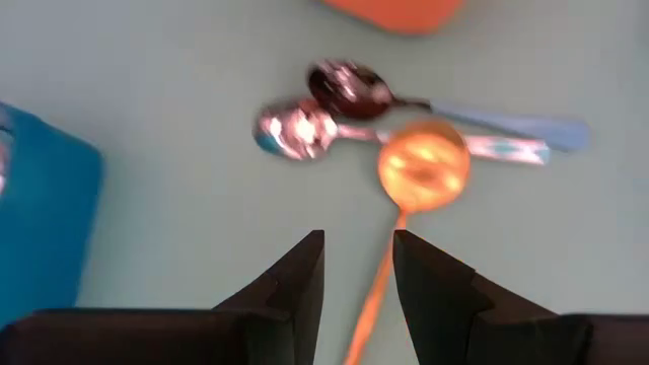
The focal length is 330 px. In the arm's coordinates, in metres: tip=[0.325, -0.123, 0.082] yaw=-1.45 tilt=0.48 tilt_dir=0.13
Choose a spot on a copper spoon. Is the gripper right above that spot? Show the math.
Copper spoon: pixel (424, 167)
Going straight down, the gripper lands at: (345, 236)
Error right in the picture: about 0.046 m
Error up in the picture: about 0.040 m
Picture right, in the arm's axes = (cos(yaw), sin(yaw)) = (cos(-1.45), sin(-1.45)) = (0.121, -0.993)
Picture up, in the arm's axes = (-sin(yaw), cos(yaw)) = (0.993, 0.121)
Move = error right * picture right + error up * picture up = 0.046 * (0.121, -0.993) + 0.040 * (0.993, 0.121) = (0.045, -0.041) m
Goal = tip + move = (0.325, -0.123) + (0.045, -0.041) = (0.370, -0.164) m
Distance to move = sqrt(0.045^2 + (-0.041)^2) = 0.061 m
Lined up (within 0.02 m)? 0.061 >= 0.02, so no
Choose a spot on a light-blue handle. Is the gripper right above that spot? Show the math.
Light-blue handle: pixel (507, 123)
Going straight down, the gripper lands at: (345, 236)
Error right in the picture: about 0.102 m
Error up in the picture: about 0.069 m
Picture right, in the arm's axes = (cos(yaw), sin(yaw)) = (cos(-1.45), sin(-1.45)) = (0.121, -0.993)
Picture up, in the arm's axes = (-sin(yaw), cos(yaw)) = (0.993, 0.121)
Move = error right * picture right + error up * picture up = 0.102 * (0.121, -0.993) + 0.069 * (0.993, 0.121) = (0.081, -0.093) m
Goal = tip + move = (0.325, -0.123) + (0.081, -0.093) = (0.406, -0.216) m
Distance to move = sqrt(0.081^2 + (-0.093)^2) = 0.123 m
Lined up (within 0.02 m)? 0.123 >= 0.02, so no
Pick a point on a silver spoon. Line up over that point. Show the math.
Silver spoon: pixel (299, 130)
Going straight down, the gripper lands at: (345, 236)
Error right in the picture: about -0.027 m
Error up in the picture: about 0.066 m
Picture right, in the arm's axes = (cos(yaw), sin(yaw)) = (cos(-1.45), sin(-1.45)) = (0.121, -0.993)
Picture up, in the arm's axes = (-sin(yaw), cos(yaw)) = (0.993, 0.121)
Move = error right * picture right + error up * picture up = -0.027 * (0.121, -0.993) + 0.066 * (0.993, 0.121) = (0.062, 0.035) m
Goal = tip + move = (0.325, -0.123) + (0.062, 0.035) = (0.387, -0.088) m
Distance to move = sqrt(0.062^2 + 0.035^2) = 0.071 m
Lined up already (within 0.02 m)? 0.071 >= 0.02, so no
